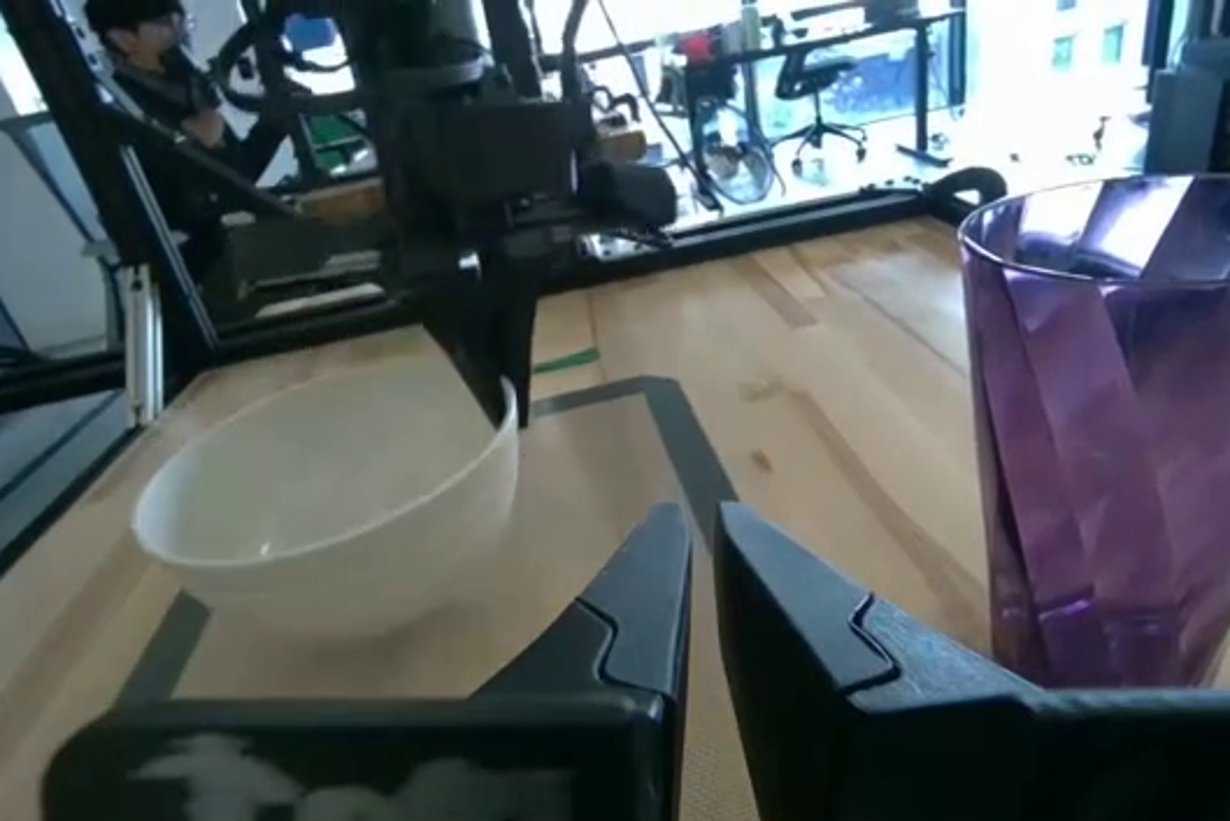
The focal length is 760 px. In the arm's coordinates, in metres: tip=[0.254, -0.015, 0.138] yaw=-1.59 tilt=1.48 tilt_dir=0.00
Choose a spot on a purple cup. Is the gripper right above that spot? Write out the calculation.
Purple cup: pixel (1161, 443)
Spot straight below the gripper: below the picture
Offset right in the picture ≈ 0.102 m
Offset up in the picture ≈ 0.061 m
Picture right, in the arm's axes = (cos(yaw), sin(yaw)) = (cos(-1.59), sin(-1.59)) = (-0.019, -1.000)
Picture up, in the arm's axes = (-sin(yaw), cos(yaw)) = (1.000, -0.019)
Move = offset right × picture right + offset up × picture up = 0.102 × (-0.019, -1.000) + 0.061 × (1.000, -0.019) = (0.059, -0.103) m
New position = tip + move = (0.254, -0.015) + (0.059, -0.103) = (0.313, -0.118) m
Length of the move = √(0.059² + (-0.103)²) = 0.119 m
Lined up (within 0.02 m)? 0.119 ≥ 0.02, so no
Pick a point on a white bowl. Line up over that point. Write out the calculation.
White bowl: pixel (322, 503)
Spot straight below the gripper: below the picture
Offset right in the picture ≈ -0.187 m
Offset up in the picture ≈ 0.211 m
Picture right, in the arm's axes = (cos(yaw), sin(yaw)) = (cos(-1.59), sin(-1.59)) = (-0.019, -1.000)
Picture up, in the arm's axes = (-sin(yaw), cos(yaw)) = (1.000, -0.019)
Move = offset right × picture right + offset up × picture up = -0.187 × (-0.019, -1.000) + 0.211 × (1.000, -0.019) = (0.215, 0.183) m
New position = tip + move = (0.254, -0.015) + (0.215, 0.183) = (0.469, 0.168) m
Length of the move = √(0.215² + 0.183²) = 0.282 m
Already lined up (within 0.02 m)? 0.282 ≥ 0.02, so no
